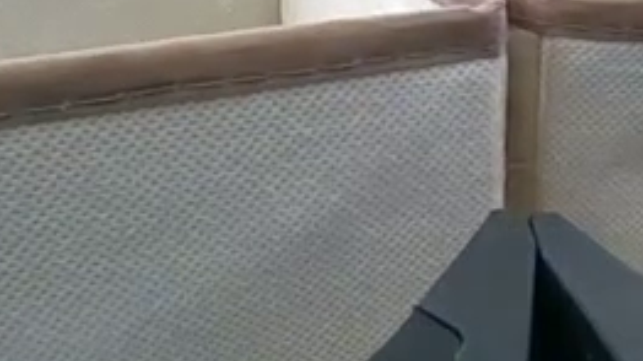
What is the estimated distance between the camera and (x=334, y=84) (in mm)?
134

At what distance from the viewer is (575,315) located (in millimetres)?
76

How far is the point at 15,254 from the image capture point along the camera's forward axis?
136mm

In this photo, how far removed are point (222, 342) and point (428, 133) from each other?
53 millimetres

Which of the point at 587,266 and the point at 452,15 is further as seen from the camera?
the point at 452,15

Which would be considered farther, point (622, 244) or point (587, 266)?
point (622, 244)

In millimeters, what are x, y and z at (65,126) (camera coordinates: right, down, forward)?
(-38, -9, 129)

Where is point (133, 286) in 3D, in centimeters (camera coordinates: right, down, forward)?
(-3.1, 1.7, 14.2)

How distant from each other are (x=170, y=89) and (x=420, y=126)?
43 millimetres

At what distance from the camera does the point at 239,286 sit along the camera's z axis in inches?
5.71

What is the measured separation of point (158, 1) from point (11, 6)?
0.068 m

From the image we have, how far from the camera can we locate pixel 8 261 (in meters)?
0.136

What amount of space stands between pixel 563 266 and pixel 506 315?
1.4 cm

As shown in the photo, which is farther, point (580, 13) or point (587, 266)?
point (580, 13)

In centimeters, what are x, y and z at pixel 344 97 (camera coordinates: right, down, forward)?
(0.4, -1.4, 13.5)

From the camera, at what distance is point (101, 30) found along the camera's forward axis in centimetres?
41.8

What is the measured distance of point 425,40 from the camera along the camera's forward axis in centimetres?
13.5

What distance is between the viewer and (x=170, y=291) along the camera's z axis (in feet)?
0.470

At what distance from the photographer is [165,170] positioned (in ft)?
0.441

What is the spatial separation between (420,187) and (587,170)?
3.9 centimetres

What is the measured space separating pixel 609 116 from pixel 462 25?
0.040m
